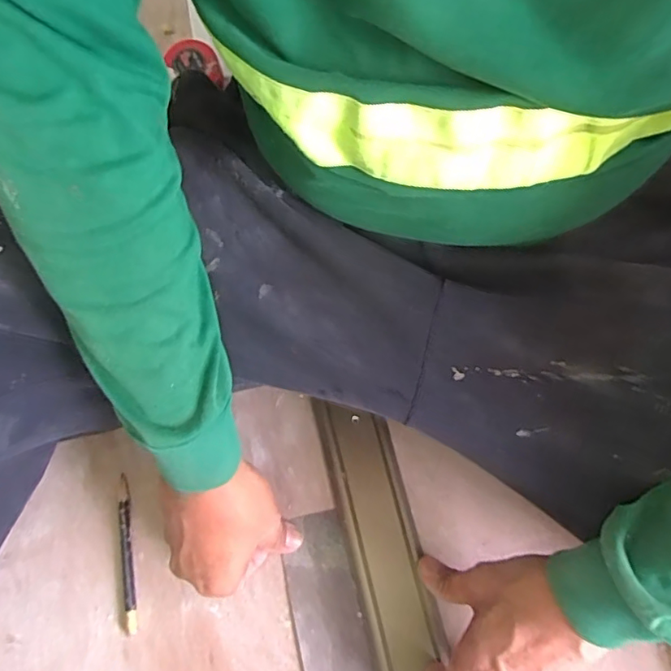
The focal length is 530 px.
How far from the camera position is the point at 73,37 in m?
0.222

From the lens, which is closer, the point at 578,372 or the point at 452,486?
the point at 578,372

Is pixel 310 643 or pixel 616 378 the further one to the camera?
pixel 310 643

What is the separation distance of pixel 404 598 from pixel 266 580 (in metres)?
0.115

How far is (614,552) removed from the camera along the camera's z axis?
1.023 ft

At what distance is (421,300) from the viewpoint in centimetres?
35.6

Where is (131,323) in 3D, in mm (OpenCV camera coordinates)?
(-108, -6, 282)

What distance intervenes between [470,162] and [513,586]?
276 mm

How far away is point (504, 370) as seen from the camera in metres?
0.349

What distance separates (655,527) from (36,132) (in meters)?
0.381

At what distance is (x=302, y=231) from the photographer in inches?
14.59

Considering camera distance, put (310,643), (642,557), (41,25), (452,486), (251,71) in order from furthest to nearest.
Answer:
1. (452,486)
2. (310,643)
3. (642,557)
4. (251,71)
5. (41,25)

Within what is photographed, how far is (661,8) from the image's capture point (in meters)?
0.194

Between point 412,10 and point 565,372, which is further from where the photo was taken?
point 565,372

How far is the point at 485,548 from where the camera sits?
0.455 m

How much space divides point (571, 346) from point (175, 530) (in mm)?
295

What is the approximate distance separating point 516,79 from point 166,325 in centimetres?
21.4

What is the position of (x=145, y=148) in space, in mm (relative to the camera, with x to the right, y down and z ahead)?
(-94, -93, 264)

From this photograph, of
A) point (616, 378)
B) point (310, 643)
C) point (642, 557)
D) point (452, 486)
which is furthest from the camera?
point (452, 486)

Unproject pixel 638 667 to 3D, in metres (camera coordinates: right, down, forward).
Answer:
(0.238, 0.261, 0.420)

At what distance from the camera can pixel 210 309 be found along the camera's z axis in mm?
336

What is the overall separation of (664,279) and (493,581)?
234mm

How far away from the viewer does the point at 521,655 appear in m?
0.344
